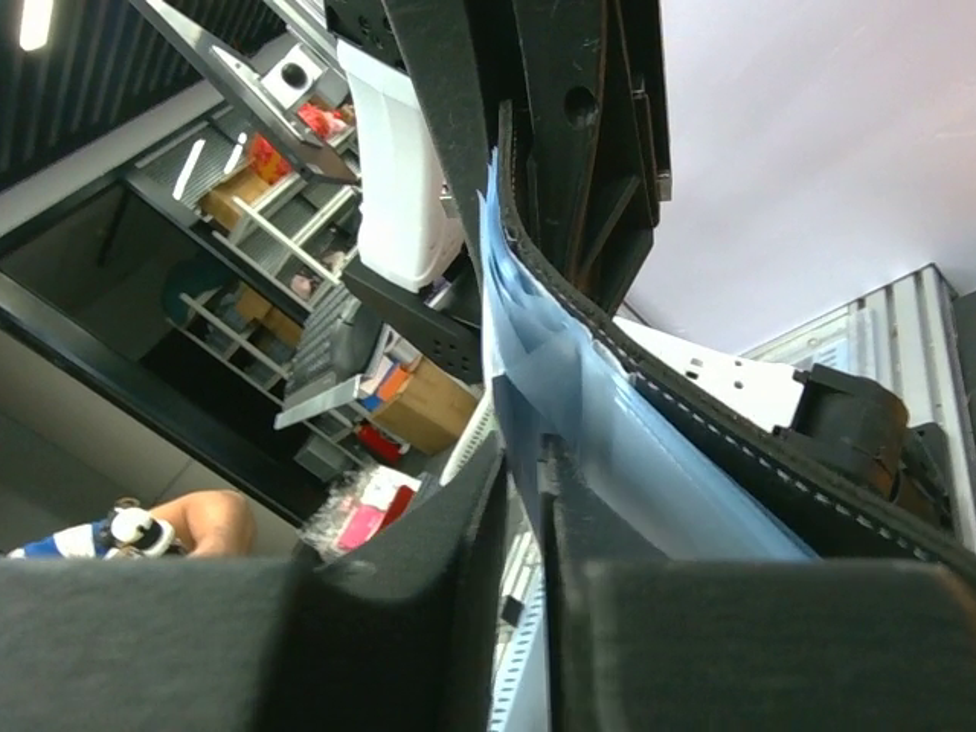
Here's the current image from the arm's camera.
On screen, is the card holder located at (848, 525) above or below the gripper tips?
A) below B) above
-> A
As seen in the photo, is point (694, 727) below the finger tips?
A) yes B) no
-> A
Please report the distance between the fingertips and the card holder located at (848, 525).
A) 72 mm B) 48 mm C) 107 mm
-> A
